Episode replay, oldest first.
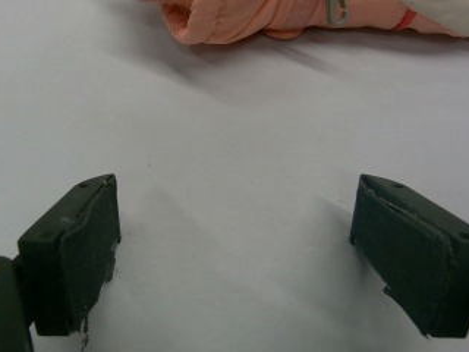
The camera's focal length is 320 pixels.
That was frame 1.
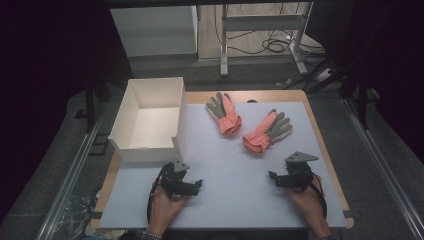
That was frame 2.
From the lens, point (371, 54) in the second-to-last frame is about 6.9 inches away.
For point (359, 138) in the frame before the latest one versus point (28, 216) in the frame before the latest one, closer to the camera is point (28, 216) in the frame before the latest one.
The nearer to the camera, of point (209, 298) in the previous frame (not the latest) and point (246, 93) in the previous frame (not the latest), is point (209, 298) in the previous frame (not the latest).
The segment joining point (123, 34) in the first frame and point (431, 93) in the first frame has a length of 6.4 inches.
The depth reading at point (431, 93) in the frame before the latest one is 6.7 inches.
